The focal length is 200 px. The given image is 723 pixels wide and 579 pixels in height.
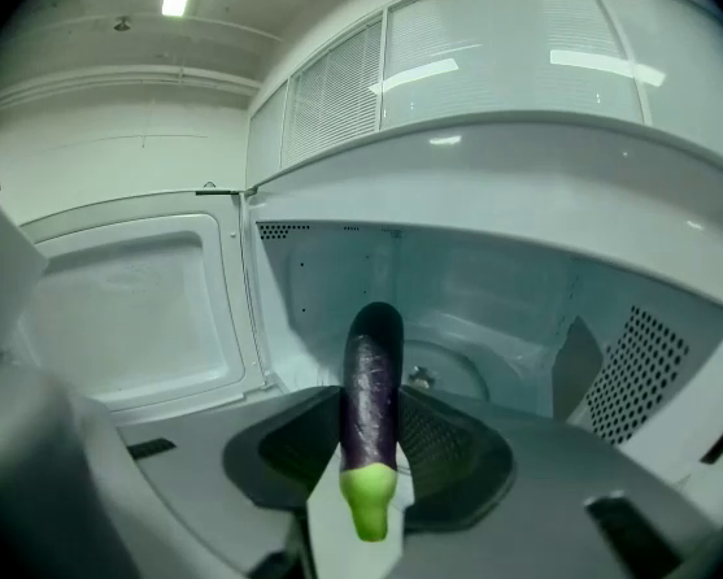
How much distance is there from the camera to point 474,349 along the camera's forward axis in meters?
0.276

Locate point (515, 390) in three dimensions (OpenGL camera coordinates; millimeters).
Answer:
(195, -128, -192)

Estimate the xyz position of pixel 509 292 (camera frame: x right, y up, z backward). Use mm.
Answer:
(229, -5, -259)

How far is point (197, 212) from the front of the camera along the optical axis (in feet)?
0.468

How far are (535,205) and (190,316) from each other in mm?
263

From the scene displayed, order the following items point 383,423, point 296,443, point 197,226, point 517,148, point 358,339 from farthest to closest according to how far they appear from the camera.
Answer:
1. point 197,226
2. point 358,339
3. point 383,423
4. point 296,443
5. point 517,148

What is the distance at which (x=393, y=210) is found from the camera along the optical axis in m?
0.065

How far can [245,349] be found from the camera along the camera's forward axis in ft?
0.678

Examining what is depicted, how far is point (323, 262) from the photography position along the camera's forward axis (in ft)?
0.861

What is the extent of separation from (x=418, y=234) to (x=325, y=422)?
0.326 meters

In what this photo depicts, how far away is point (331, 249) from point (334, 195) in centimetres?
18.3

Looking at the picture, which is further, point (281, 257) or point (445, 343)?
point (445, 343)

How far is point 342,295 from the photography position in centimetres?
30.9

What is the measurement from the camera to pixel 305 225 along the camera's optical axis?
212mm

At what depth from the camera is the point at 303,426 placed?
67mm

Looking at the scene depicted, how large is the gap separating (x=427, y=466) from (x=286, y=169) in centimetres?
18.1

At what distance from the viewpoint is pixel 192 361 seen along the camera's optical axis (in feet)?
0.585

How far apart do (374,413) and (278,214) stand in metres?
0.144

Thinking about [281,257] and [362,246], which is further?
[362,246]

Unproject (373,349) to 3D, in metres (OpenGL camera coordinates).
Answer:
(0.007, -0.037, -0.116)

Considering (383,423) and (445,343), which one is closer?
(383,423)

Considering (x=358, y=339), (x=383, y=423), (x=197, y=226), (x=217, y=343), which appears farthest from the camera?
(x=217, y=343)

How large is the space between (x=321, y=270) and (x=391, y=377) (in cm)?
18.9
